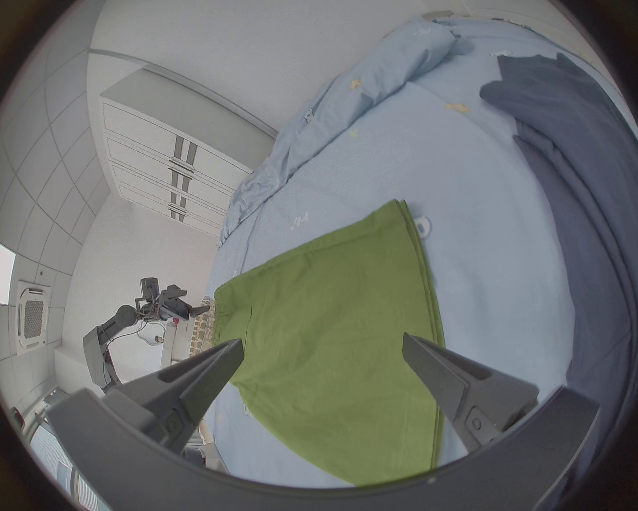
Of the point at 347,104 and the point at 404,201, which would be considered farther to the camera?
the point at 347,104

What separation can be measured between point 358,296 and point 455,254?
0.339ft

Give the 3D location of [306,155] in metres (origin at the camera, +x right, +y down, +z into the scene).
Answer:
(-0.033, -0.284, 0.444)

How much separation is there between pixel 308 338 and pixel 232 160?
1.355 metres

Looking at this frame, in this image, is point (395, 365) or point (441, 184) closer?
point (395, 365)

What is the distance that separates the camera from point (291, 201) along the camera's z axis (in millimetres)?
431

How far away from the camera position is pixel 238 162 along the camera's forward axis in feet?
3.660

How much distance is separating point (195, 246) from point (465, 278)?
3.041 metres

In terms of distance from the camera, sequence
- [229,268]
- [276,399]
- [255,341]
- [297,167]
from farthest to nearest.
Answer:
[229,268]
[297,167]
[255,341]
[276,399]

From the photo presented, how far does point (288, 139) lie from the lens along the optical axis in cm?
51.2

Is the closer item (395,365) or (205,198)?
(395,365)

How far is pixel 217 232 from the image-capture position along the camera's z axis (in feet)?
7.193

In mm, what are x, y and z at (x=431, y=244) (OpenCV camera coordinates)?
(107, -11, 143)

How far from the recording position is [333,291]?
0.678 feet

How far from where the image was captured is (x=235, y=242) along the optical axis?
80.4 cm

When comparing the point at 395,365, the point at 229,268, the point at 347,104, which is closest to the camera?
the point at 395,365

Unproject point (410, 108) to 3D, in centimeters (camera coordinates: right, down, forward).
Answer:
(15.9, -25.3, 21.7)

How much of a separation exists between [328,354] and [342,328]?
33 millimetres

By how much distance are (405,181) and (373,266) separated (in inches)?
4.45

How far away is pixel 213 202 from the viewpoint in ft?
5.173

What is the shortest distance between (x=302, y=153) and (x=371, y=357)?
1.652 ft

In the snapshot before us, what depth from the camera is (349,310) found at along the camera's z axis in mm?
180

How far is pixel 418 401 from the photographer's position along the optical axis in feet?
0.311
